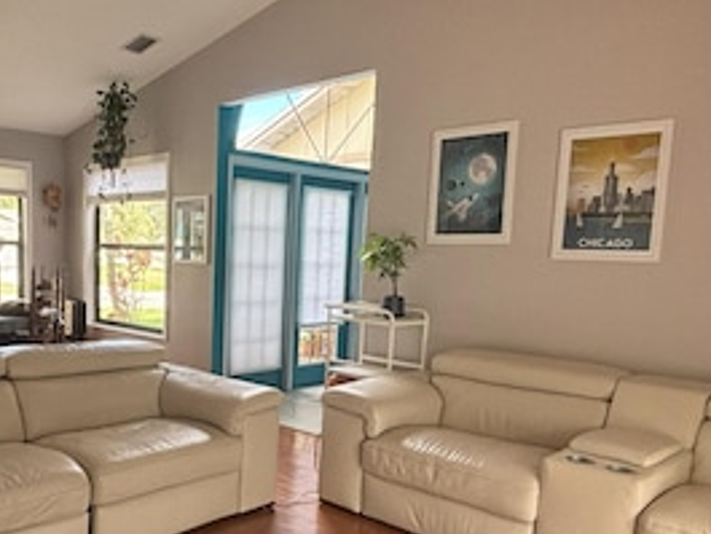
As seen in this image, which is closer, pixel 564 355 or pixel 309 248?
pixel 564 355

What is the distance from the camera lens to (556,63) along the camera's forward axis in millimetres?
4065

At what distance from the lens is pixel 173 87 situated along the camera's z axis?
19.8ft

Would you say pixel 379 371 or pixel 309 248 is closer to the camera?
pixel 379 371

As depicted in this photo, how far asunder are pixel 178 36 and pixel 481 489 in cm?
411

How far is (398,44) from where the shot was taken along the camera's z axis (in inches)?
181

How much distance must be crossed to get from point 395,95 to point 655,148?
1.51m

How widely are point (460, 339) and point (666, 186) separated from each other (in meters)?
1.30

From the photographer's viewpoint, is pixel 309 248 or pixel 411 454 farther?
pixel 309 248

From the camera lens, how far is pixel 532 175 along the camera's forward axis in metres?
4.12

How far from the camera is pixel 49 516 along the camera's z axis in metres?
2.40

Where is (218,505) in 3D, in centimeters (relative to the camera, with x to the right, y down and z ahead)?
(-65, 112, 313)

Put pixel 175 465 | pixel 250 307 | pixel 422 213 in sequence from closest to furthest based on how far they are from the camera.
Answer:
pixel 175 465, pixel 422 213, pixel 250 307

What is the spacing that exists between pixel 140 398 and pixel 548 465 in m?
1.87

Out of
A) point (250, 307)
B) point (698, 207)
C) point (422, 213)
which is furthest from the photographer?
point (250, 307)

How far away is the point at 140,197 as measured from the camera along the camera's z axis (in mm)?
6409

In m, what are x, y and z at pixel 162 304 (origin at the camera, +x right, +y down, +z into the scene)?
(-1.81, 0.36, 6.28)

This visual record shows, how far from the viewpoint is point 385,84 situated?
466 cm

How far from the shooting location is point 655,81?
381 cm

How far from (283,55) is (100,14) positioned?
1.33 metres

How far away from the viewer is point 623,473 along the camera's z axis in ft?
9.47

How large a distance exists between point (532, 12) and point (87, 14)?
115 inches

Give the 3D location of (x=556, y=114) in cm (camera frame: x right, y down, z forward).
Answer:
(97, -76, 405)
